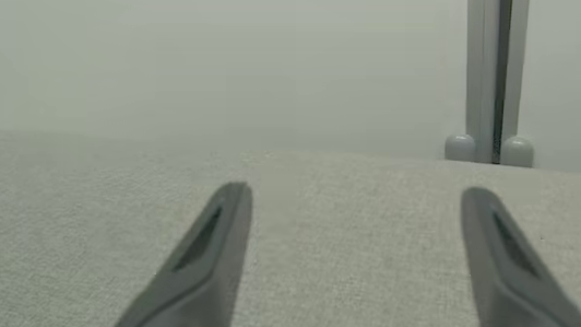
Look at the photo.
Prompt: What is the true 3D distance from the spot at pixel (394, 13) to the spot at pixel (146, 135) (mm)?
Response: Roughly 461mm.

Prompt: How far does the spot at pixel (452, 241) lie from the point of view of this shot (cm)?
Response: Roughly 28.7cm.

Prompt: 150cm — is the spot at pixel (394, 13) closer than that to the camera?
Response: Yes.

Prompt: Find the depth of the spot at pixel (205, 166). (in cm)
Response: Roughly 42.3cm.

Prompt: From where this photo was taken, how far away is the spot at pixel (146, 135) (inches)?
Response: Roughly 35.1in.

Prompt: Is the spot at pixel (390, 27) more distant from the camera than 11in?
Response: Yes.

